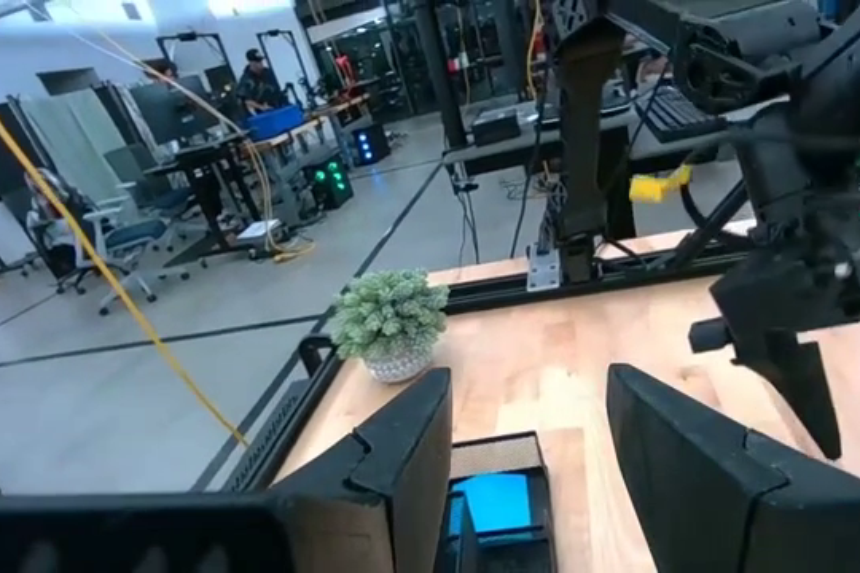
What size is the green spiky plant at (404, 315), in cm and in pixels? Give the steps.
True size ≈ 14.1 cm
Opposite edges: (335, 315), (445, 315)
Apparent size = 445 − 335 = 110 px
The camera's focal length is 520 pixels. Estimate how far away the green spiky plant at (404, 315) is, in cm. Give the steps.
Distance from the camera = focal length × true size ÷ apparent size = 520 × 14.1 ÷ 110 = 66.7 cm
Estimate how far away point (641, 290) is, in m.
0.758
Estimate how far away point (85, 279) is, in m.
5.025
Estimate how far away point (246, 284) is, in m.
3.983
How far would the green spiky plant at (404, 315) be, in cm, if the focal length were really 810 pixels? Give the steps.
Distance from the camera = focal length × true size ÷ apparent size = 810 × 14.1 ÷ 110 = 103.8 cm
